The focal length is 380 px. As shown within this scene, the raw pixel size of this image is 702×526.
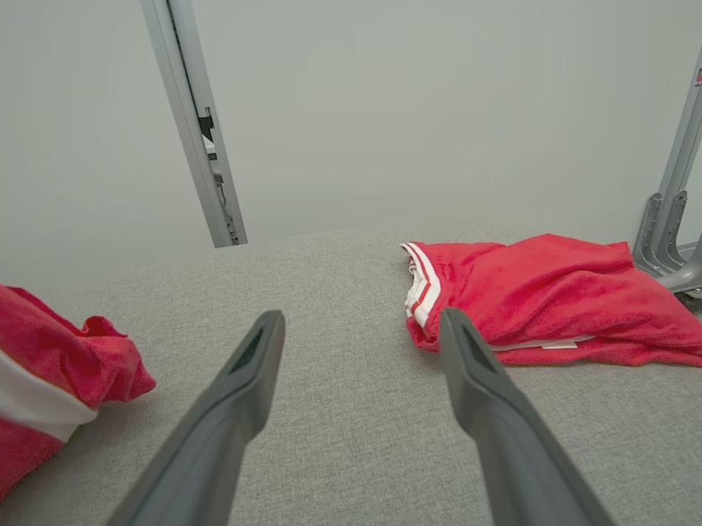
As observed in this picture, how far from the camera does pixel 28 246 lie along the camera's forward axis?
2.366ft

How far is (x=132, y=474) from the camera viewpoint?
20.1cm

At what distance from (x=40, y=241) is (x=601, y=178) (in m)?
1.176

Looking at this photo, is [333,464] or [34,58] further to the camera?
[34,58]

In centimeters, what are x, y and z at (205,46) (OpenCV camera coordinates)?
(-24.2, -36.0, 65.7)

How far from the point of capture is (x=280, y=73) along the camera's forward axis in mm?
692

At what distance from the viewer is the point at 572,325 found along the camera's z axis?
26.2 centimetres

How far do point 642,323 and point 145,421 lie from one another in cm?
33.6

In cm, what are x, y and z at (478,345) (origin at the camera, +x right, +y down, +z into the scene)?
(3.0, 1.9, 8.8)

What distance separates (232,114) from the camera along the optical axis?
27.85 inches

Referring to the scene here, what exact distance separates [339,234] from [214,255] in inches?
5.90

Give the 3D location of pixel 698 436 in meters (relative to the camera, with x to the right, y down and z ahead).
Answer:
(0.199, 0.099, 0.205)

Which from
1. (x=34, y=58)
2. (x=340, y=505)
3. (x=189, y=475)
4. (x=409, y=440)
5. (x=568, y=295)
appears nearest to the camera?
(x=189, y=475)

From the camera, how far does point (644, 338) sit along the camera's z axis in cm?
25.8

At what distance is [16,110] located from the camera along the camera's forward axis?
0.634m

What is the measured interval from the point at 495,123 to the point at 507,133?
0.115ft

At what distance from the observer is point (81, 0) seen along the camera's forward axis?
594 millimetres

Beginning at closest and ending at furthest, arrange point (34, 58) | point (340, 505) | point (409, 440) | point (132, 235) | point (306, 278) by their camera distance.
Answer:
1. point (340, 505)
2. point (409, 440)
3. point (306, 278)
4. point (34, 58)
5. point (132, 235)

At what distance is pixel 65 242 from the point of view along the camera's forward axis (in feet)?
2.401

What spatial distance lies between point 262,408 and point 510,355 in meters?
0.217

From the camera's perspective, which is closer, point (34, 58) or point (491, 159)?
point (34, 58)

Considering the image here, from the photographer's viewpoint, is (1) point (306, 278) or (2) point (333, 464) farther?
(1) point (306, 278)

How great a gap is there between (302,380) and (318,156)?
0.583m
